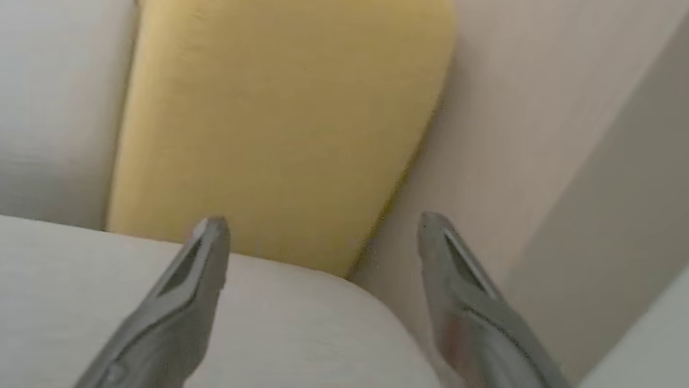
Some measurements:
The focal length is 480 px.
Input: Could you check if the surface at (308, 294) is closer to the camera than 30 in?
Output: yep
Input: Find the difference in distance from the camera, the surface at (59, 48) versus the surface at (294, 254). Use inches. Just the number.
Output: 5.6
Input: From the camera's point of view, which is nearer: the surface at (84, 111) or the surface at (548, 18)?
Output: surface at (548, 18)
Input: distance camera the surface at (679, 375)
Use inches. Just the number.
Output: 18.8
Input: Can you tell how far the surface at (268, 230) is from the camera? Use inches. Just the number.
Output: 21.2
